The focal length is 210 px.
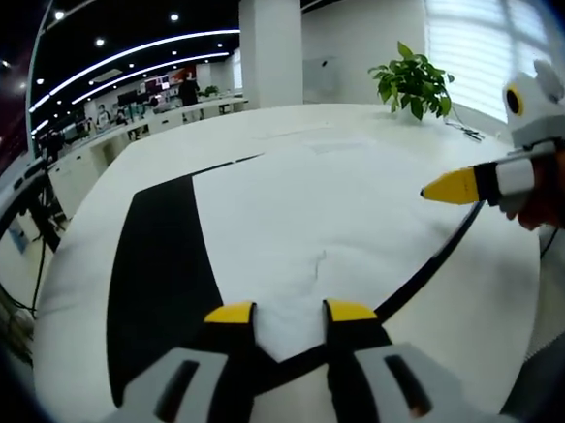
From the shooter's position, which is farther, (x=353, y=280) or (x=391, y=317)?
(x=353, y=280)

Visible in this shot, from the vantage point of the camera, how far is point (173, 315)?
116 mm

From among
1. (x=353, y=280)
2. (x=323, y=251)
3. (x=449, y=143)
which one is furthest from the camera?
(x=449, y=143)

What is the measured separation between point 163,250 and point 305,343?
0.497 feet

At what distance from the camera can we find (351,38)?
2.114 m

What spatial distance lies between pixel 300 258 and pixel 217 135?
0.505m

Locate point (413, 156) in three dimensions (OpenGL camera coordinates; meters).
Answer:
(0.241, 0.102, -0.311)

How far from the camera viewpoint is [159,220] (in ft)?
0.693

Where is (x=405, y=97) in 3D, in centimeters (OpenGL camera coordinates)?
(49.9, 46.8, -62.5)

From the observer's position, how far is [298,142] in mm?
406

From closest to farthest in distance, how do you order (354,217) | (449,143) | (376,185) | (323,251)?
(323,251) < (354,217) < (376,185) < (449,143)

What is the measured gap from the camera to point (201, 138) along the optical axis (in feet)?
1.724

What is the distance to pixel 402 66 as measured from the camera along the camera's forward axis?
0.577 meters

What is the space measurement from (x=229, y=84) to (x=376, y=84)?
215.14 inches

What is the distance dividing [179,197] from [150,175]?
0.156m

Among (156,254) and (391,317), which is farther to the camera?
(156,254)

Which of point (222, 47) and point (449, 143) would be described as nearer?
point (449, 143)

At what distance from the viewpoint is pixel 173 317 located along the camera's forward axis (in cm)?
11.5

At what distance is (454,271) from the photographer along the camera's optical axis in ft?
0.402

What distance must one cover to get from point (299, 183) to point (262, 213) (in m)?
0.070

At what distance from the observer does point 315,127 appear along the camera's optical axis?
0.528m

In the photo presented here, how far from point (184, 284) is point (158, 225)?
0.329 ft

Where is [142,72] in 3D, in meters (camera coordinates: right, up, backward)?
(-4.471, 4.350, -4.129)
